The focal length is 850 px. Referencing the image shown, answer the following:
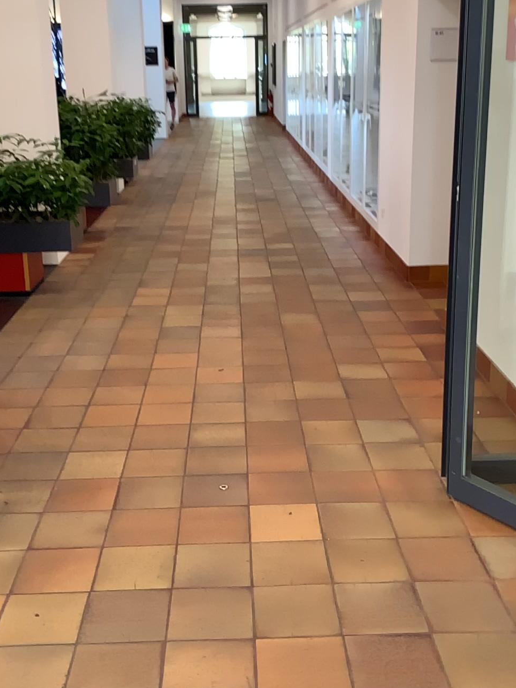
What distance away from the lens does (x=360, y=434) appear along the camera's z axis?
3.75m

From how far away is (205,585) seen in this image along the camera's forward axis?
272 cm

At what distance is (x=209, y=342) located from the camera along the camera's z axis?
4.85 m

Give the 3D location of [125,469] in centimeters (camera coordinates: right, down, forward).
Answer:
(-53, 50, 345)

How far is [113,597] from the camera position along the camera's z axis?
2.67 meters

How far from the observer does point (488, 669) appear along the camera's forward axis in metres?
2.35

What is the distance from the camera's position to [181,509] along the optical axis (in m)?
3.16

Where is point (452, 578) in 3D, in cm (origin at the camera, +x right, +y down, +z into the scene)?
(61, 73, 274)

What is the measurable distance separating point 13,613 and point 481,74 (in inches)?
93.6

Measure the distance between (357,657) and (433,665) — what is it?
0.67 ft

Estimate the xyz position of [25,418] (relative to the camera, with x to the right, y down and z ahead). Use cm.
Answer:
(-107, 34, 393)

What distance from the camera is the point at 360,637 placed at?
2475 mm

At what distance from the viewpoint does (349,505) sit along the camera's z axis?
3174 mm

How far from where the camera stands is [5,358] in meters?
4.66

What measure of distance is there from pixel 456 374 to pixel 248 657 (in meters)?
1.33

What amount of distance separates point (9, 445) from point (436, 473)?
70.1 inches
